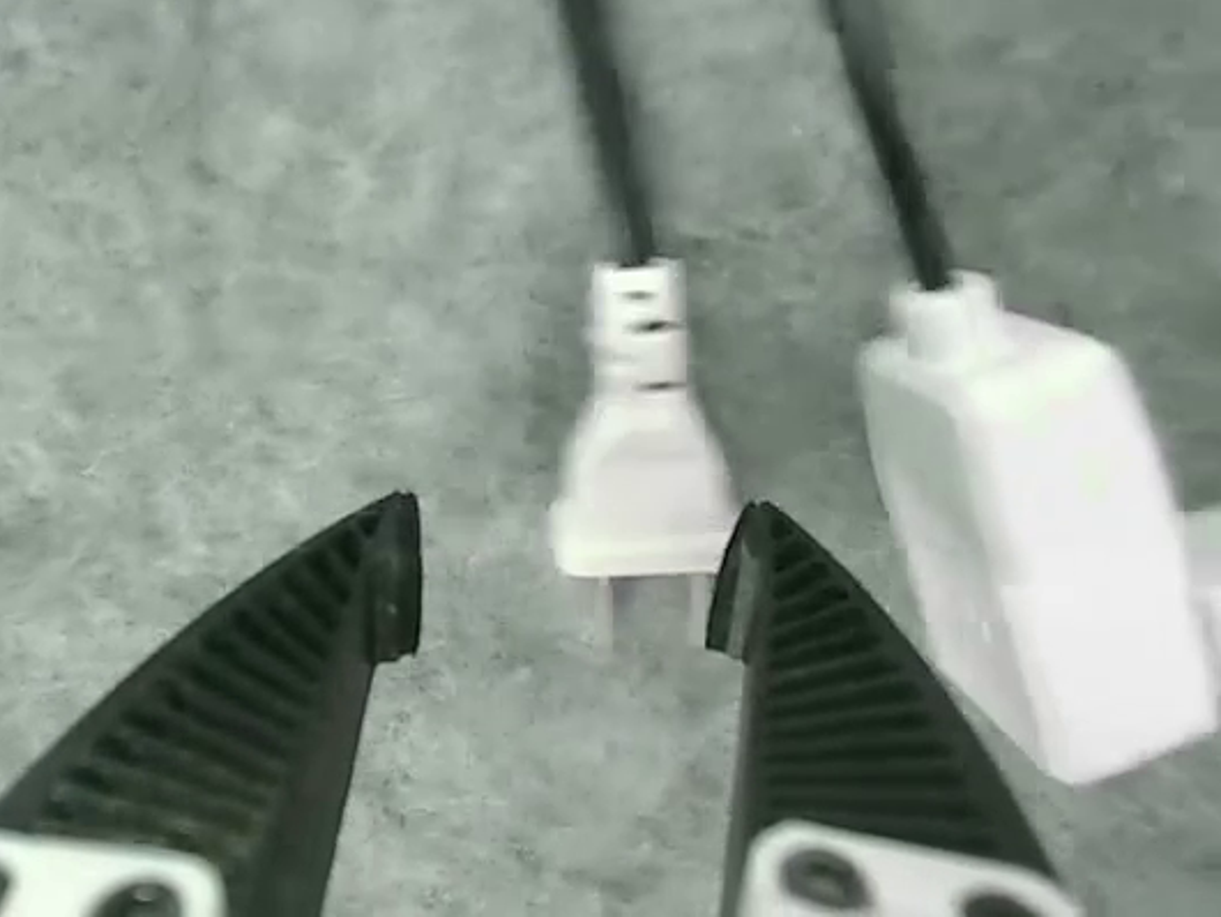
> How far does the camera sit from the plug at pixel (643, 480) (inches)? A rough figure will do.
5in
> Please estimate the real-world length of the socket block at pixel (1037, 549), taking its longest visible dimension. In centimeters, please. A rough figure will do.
6cm
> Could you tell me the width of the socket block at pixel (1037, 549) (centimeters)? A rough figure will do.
3cm
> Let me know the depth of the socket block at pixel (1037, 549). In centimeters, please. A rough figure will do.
11cm
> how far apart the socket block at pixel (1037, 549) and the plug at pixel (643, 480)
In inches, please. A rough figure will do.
2in
